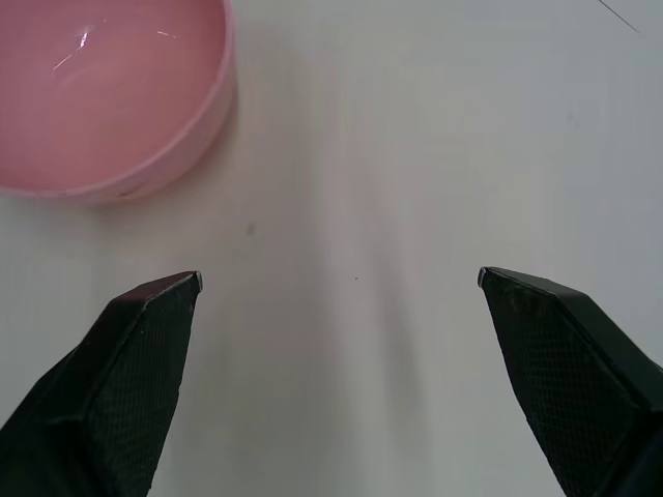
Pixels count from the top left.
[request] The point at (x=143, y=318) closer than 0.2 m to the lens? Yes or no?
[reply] yes
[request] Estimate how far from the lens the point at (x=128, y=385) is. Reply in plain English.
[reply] Depth: 0.064 m.
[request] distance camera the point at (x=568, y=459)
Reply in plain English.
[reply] 0.069 m.
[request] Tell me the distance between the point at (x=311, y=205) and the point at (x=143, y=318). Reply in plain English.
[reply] It's about 0.154 m.
